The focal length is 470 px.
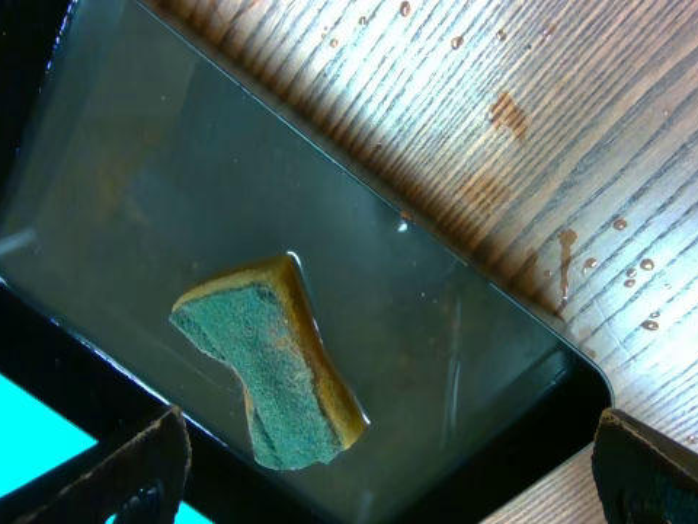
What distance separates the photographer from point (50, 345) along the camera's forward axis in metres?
0.26

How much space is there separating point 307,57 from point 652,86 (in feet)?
0.42

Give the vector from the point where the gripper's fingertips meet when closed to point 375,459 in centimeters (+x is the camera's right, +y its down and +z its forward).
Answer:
(0.7, 6.8, 15.0)

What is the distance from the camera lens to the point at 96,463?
7.1 centimetres

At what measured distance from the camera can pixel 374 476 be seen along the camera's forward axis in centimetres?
24.9

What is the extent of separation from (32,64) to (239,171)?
0.09 meters

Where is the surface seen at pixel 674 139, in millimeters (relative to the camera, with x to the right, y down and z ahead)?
(118, -45, 160)

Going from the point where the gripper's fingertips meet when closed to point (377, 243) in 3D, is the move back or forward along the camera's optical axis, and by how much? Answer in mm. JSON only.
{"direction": "forward", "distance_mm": 107}

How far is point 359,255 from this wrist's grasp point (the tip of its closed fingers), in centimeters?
11.8

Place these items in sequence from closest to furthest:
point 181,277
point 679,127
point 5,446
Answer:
point 679,127, point 181,277, point 5,446

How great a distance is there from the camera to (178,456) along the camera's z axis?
9.4 cm

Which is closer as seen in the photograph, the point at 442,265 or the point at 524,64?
the point at 524,64

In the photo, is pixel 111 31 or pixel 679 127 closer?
pixel 679 127

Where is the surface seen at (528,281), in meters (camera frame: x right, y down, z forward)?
(0.076, 0.008, 0.194)

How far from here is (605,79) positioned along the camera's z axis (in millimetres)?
160

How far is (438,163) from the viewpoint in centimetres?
18.7

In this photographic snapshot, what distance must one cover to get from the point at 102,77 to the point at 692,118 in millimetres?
234

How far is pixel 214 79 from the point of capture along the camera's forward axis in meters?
0.20

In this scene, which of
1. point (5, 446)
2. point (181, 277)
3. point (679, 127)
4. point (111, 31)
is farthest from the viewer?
point (5, 446)

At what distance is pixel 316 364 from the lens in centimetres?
21.7

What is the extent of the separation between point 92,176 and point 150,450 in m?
0.18

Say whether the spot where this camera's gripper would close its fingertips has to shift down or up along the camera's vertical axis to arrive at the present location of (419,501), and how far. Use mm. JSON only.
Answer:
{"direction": "down", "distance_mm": 92}

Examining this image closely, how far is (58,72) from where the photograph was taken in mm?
212

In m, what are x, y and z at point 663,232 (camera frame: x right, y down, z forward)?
(0.122, -0.012, 0.172)

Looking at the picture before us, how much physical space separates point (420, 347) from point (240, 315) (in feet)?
0.27

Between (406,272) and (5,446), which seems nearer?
(406,272)

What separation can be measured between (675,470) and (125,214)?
0.23 metres
